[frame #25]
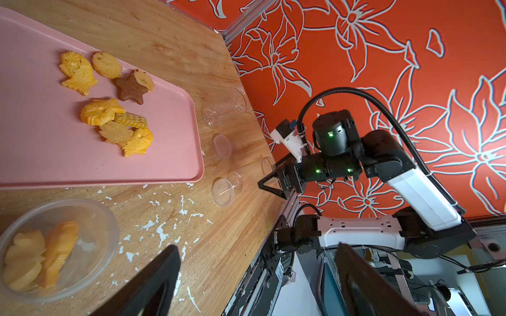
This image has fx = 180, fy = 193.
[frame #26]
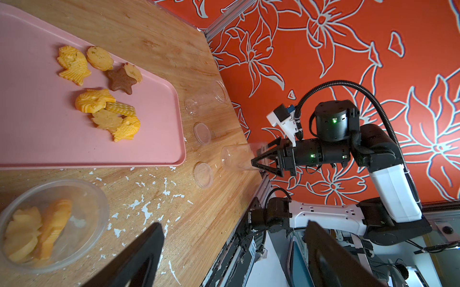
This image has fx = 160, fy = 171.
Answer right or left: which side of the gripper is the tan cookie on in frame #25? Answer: left
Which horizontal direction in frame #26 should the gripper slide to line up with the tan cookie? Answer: left
